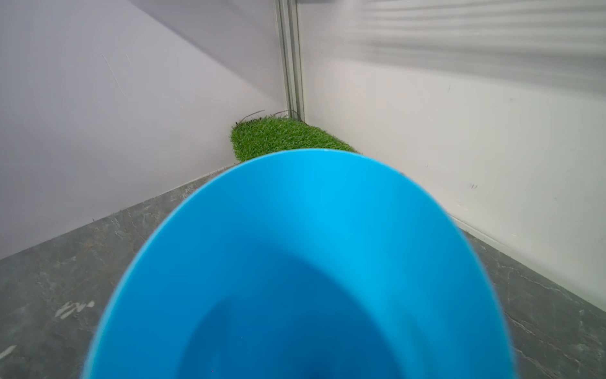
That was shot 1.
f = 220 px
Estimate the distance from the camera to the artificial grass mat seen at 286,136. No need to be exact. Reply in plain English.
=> The distance from the camera to the artificial grass mat seen at 286,136 is 43 cm.
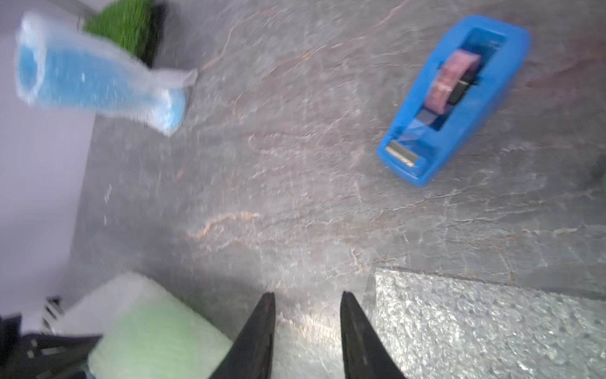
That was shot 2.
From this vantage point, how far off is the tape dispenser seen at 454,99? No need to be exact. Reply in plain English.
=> The camera is separated from the tape dispenser seen at 454,99 by 16 cm.
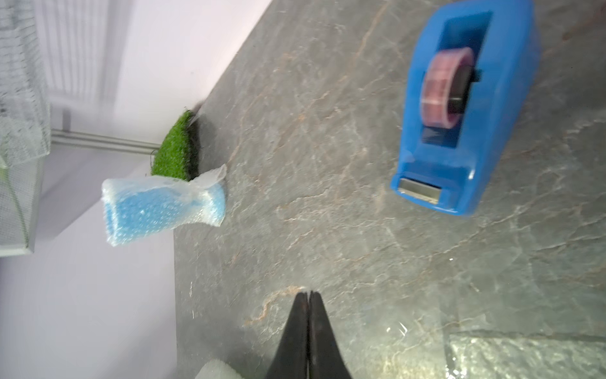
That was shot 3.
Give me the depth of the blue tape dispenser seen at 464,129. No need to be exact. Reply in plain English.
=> The depth of the blue tape dispenser seen at 464,129 is 13 cm.
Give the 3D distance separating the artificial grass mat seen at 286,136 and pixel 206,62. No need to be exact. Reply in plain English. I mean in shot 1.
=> The artificial grass mat seen at 286,136 and pixel 206,62 are 19 cm apart.
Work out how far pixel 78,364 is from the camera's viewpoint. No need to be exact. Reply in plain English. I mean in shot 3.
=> Relative to the camera, pixel 78,364 sits at a depth of 55 cm.
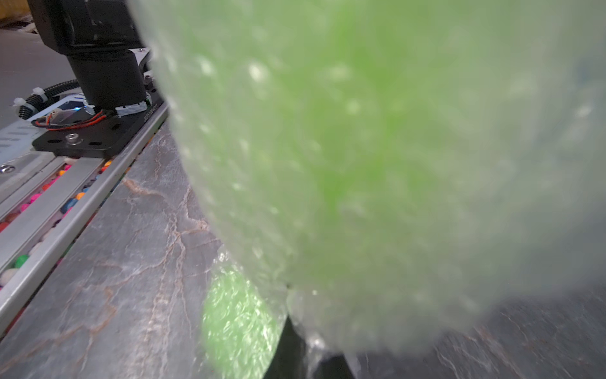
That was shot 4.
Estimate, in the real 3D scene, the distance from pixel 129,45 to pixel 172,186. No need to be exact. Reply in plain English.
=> Pixel 129,45 and pixel 172,186 sit about 17 cm from each other.
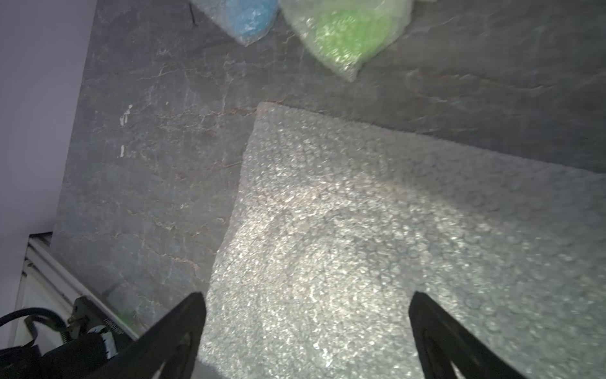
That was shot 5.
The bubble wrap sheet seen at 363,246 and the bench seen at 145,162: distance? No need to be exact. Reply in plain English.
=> The direct distance between the bubble wrap sheet seen at 363,246 and the bench seen at 145,162 works out to 33 cm.
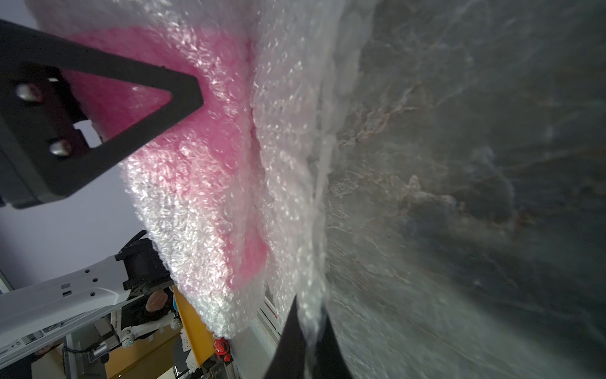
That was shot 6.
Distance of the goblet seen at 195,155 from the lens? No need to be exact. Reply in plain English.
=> The distance between the lens and the goblet seen at 195,155 is 13 cm.
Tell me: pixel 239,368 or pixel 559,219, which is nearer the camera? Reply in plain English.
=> Of pixel 239,368 and pixel 559,219, the one in front from the camera's view is pixel 559,219.
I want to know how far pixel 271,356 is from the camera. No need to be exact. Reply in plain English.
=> Looking through the camera, pixel 271,356 is about 35 cm away.
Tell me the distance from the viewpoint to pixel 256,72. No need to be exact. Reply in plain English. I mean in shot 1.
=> From the lens, pixel 256,72 is about 45 cm away.
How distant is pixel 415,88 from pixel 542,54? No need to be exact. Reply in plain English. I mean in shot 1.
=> The segment joining pixel 542,54 and pixel 415,88 has a length of 12 cm.
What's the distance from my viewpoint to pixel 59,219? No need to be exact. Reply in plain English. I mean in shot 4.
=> From where the picture was taken, pixel 59,219 is about 17 cm away.
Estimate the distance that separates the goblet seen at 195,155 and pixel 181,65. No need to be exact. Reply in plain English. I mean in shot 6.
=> Measured point to point, the goblet seen at 195,155 and pixel 181,65 are 4 cm apart.
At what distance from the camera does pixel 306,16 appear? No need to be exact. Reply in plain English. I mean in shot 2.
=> From the lens, pixel 306,16 is about 28 cm away.
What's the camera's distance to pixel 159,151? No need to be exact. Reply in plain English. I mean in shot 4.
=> Seen from the camera, pixel 159,151 lies at a depth of 25 cm.
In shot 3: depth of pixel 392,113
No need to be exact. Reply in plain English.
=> The depth of pixel 392,113 is 20 cm.
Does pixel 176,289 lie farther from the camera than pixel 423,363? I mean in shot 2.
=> yes
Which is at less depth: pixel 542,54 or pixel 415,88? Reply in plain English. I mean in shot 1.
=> Between pixel 415,88 and pixel 542,54, the nearer to the camera turns out to be pixel 542,54.
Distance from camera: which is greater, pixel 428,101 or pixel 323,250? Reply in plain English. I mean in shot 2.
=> Between pixel 428,101 and pixel 323,250, the more distant from the lens is pixel 323,250.
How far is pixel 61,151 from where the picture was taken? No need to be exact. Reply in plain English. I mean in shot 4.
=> The camera depth at pixel 61,151 is 22 cm.
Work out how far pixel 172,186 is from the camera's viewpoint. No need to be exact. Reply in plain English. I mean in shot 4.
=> Pixel 172,186 sits 21 cm from the camera.
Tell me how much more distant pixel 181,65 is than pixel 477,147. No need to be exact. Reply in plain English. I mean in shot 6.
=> The extra depth of pixel 181,65 over pixel 477,147 is 4 cm.
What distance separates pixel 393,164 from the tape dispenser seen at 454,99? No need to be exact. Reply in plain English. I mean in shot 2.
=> As the crow flies, pixel 393,164 to the tape dispenser seen at 454,99 is 6 cm.
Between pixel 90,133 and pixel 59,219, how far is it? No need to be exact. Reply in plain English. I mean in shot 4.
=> The distance separating pixel 59,219 and pixel 90,133 is roughly 11 cm.
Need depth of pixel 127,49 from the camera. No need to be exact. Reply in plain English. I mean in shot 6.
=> The range from the camera to pixel 127,49 is 10 cm.
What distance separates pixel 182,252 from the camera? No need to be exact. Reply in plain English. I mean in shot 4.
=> The camera depth at pixel 182,252 is 16 cm.
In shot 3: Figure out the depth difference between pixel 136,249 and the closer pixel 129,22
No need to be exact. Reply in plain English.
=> Subtracting the depth of pixel 129,22 from that of pixel 136,249 gives 30 cm.
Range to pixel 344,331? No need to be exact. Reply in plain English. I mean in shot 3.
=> Looking through the camera, pixel 344,331 is about 23 cm away.
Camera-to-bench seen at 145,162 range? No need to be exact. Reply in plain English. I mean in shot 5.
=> The z-distance from the camera to the bench seen at 145,162 is 33 cm.
